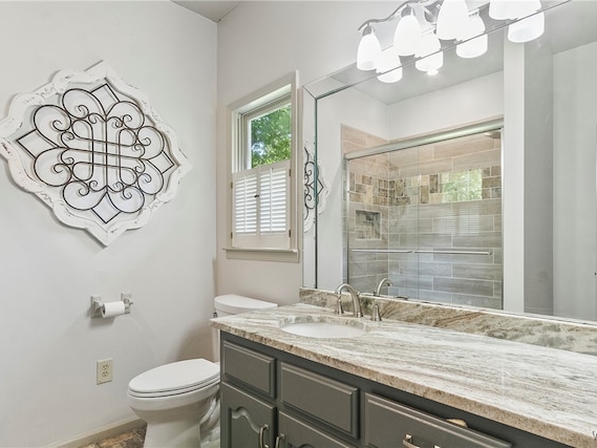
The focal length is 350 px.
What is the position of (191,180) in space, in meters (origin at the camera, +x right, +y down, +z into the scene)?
(-0.74, -0.30, 2.46)

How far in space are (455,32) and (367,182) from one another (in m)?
0.68

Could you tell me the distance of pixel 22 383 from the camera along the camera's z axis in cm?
182

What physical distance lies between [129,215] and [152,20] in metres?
1.28

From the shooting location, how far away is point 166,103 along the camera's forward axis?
7.72 ft

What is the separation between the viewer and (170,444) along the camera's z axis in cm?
171

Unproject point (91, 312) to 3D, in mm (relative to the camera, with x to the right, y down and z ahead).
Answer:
(-1181, 504, 2034)

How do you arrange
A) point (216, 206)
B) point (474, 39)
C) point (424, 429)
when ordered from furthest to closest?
point (216, 206)
point (474, 39)
point (424, 429)

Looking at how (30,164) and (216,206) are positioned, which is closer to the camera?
(30,164)

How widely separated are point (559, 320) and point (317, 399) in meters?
0.77

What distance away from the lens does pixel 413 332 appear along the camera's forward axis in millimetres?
1243

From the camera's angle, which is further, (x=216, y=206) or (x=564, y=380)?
(x=216, y=206)

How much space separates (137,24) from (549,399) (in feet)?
8.84

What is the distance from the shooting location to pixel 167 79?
7.75 ft

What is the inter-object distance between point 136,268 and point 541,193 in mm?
2115

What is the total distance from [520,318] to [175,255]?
199 centimetres

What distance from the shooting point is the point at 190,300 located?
2.45m

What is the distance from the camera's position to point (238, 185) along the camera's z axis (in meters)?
2.40

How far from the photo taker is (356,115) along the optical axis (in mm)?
1700

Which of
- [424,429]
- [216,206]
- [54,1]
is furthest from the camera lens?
[216,206]

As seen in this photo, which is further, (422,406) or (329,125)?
(329,125)

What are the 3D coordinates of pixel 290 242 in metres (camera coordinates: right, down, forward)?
(-0.05, 0.11, 2.00)

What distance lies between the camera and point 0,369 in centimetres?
177
